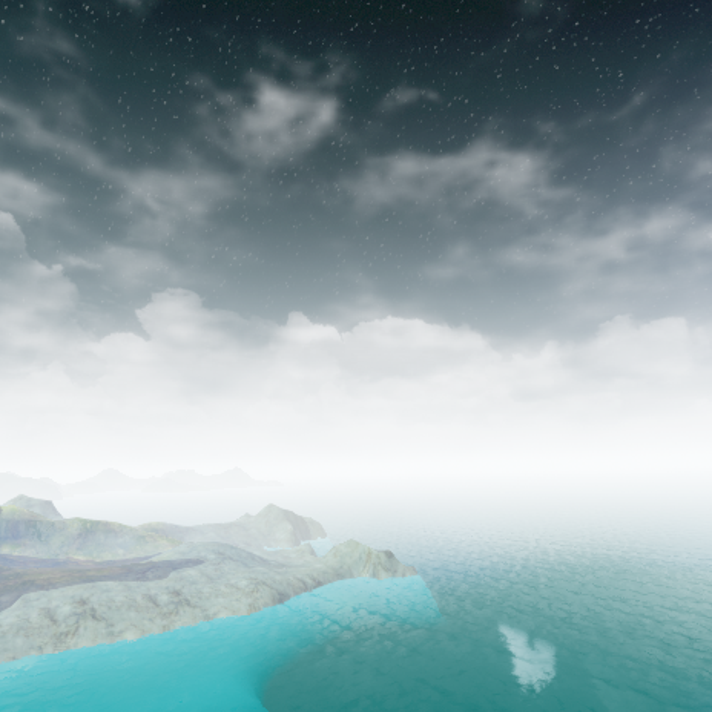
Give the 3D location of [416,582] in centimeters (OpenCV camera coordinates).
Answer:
(714, 2653, 5819)

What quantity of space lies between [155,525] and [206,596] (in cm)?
3888

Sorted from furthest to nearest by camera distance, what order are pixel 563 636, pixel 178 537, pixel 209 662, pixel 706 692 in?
pixel 178 537, pixel 563 636, pixel 706 692, pixel 209 662

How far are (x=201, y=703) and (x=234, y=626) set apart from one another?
1163 centimetres

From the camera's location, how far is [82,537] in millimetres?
65622

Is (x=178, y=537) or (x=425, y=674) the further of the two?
(x=178, y=537)

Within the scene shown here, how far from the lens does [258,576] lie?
169 ft

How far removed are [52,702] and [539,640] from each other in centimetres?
5614

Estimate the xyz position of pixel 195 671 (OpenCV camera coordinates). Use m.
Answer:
(-11.34, 22.44, 35.81)

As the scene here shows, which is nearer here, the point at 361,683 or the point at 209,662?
the point at 209,662

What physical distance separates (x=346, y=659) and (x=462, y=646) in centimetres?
1243

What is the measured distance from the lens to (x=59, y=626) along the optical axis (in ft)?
126

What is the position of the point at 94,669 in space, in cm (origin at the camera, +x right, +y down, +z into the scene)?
(-1844, 2222, 3575)

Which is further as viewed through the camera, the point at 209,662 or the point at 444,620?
the point at 444,620

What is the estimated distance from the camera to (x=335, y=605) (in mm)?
54404

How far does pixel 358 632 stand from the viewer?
54189 millimetres

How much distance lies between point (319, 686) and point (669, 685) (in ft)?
115

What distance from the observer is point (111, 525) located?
227 ft

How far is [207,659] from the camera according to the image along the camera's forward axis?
124ft

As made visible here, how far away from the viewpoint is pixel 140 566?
2009 inches

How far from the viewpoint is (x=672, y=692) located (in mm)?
48751

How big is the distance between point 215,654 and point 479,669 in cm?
2756

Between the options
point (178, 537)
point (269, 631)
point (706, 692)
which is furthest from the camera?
point (178, 537)
